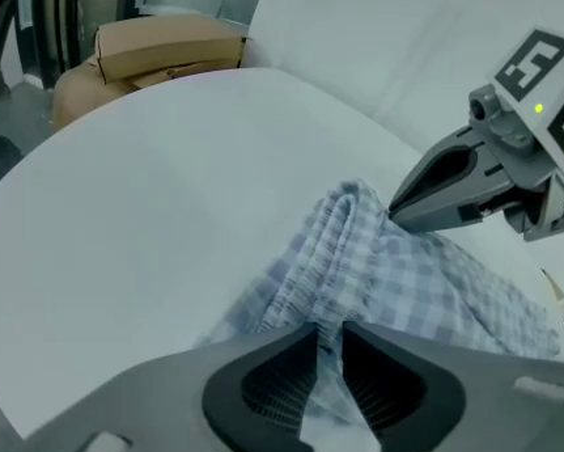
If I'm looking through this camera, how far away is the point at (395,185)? around 24 centimeters
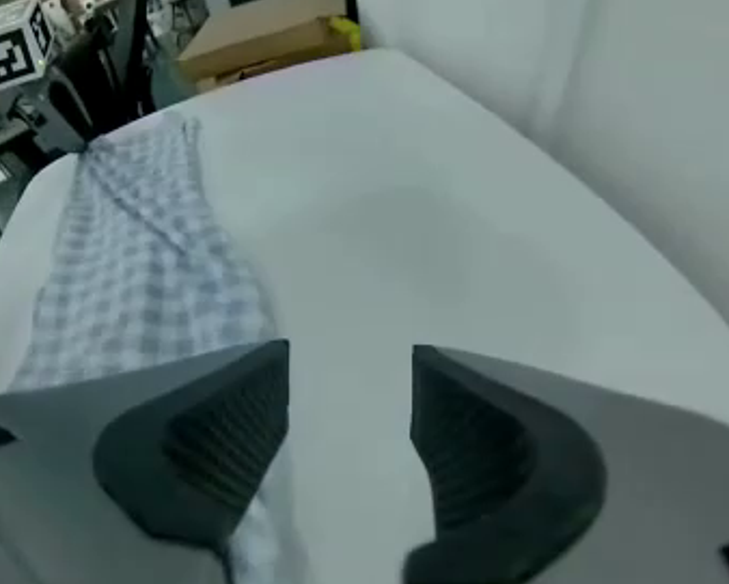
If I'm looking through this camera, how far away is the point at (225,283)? around 23 centimeters
